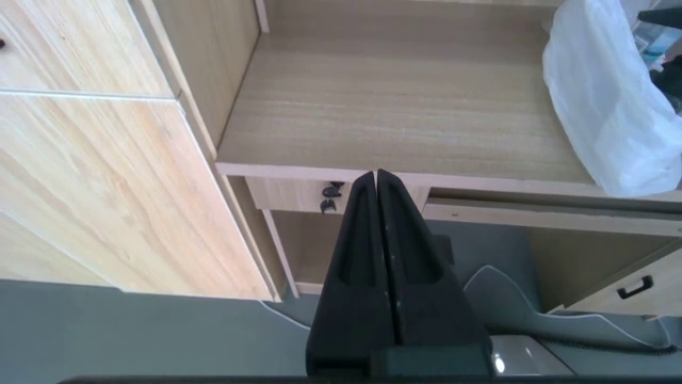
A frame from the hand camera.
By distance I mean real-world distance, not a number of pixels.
point-to-point distance the spot at (61, 159)–the spot at (523, 257)	125.1cm
Distance (the spot at (459, 180), the spot at (539, 152))	13.9cm
estimated depth of the spot at (539, 152)	53.0cm
